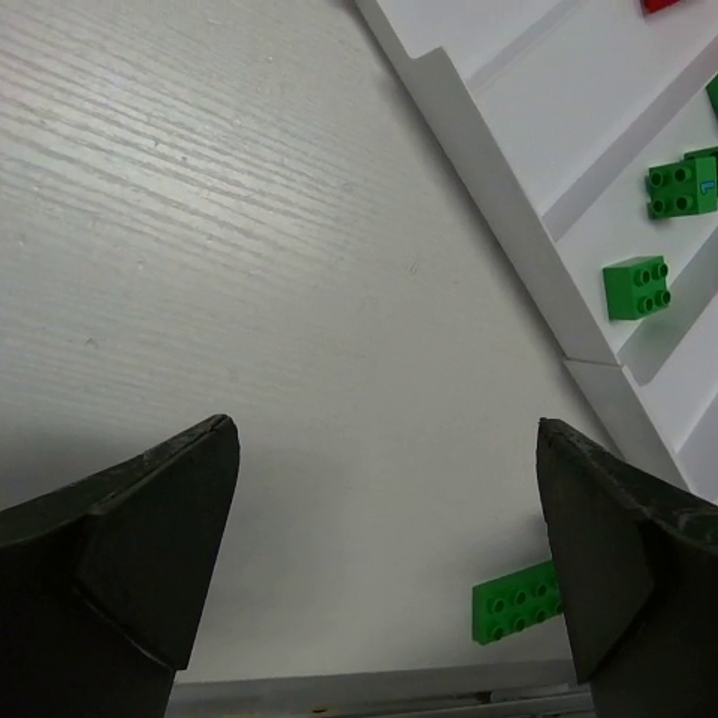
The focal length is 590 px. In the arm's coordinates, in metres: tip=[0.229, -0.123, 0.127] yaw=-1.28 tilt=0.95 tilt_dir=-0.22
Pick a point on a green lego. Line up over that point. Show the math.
Green lego: at (515, 602)
Spot straight below the gripper: (239, 383)
Offset right in the image ~ 0.151 m
Offset up in the image ~ -0.134 m
Image right, in the arm's axes = (cos(yaw), sin(yaw)) = (cos(-1.28), sin(-1.28)) = (0.287, -0.958)
Image up, in the arm's axes = (-sin(yaw), cos(yaw)) = (0.958, 0.287)
Move = offset right * image right + offset up * image up = 0.151 * (0.287, -0.958) + (-0.134) * (0.958, 0.287) = (-0.085, -0.183) m
Goal = tip + move = (0.229, -0.123) + (-0.085, -0.183) = (0.144, -0.306) m
Distance to move = sqrt((-0.085)**2 + (-0.183)**2) = 0.202 m
Lined up before the move (within 0.02 m)? 0.202 >= 0.02, so no
